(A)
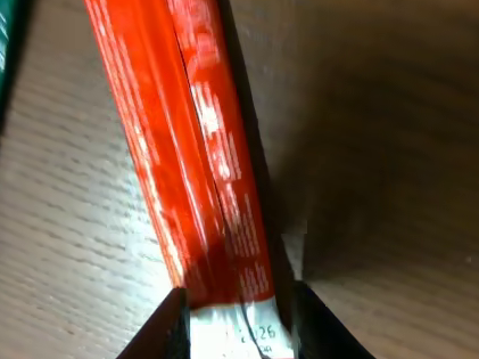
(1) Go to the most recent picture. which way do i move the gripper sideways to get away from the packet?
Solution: right
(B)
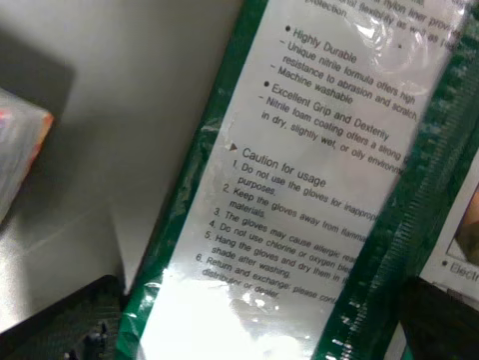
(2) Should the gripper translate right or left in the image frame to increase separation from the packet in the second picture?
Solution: left
